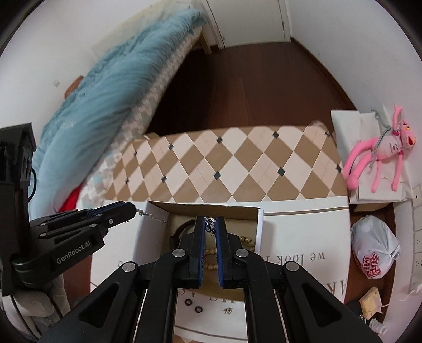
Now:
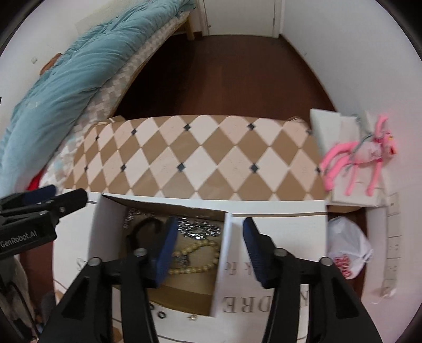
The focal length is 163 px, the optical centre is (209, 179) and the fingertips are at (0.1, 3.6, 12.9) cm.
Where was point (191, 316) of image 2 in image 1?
[227, 309]
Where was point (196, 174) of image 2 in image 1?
[231, 180]
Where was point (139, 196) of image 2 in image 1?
[180, 202]
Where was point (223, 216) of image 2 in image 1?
[256, 213]
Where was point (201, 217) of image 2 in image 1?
[237, 216]
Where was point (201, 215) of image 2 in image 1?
[238, 214]
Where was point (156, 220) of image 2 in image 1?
[196, 222]
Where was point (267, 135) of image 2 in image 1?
[291, 141]
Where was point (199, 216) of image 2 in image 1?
[236, 216]
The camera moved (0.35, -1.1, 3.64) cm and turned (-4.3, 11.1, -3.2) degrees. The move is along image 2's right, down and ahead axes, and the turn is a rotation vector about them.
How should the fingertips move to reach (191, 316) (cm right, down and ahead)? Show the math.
Match in image 1: (227, 309)
Lens distortion: too large to triangulate
Estimated depth ≈ 18.1 cm
Right of the camera ≈ -2.7 cm
Down from the camera ≈ 20.8 cm
From the fingertips = (right, down, depth) - fingertips = (-2.7, 20.8, 18.1) - (0.1, 3.6, 12.9) = (-2.8, 17.2, 5.2) cm
Is that point where the fingertips would close? no
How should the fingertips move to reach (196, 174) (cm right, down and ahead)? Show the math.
Match in image 1: (231, 180)
Lens distortion: small
With the camera's turn undone = (231, 180) rotated by (4.3, -11.1, 3.2) degrees = (200, 168)
Disparity in y = 168 - 174 = -6 px, too small to triangulate
Estimated depth ≈ 26.5 cm
Right of the camera = (x - centre x) · depth / focal length = (196 - 209) · 26.5 / 163 = -2.1 cm
Down from the camera = (y - centre y) · depth / focal length = (174 - 179) · 26.5 / 163 = -0.8 cm
From the fingertips = (right, down, depth) - fingertips = (-2.1, -0.8, 26.5) - (0.1, 3.6, 12.9) = (-2.2, -4.4, 13.6) cm
Is that point where the fingertips would close? no
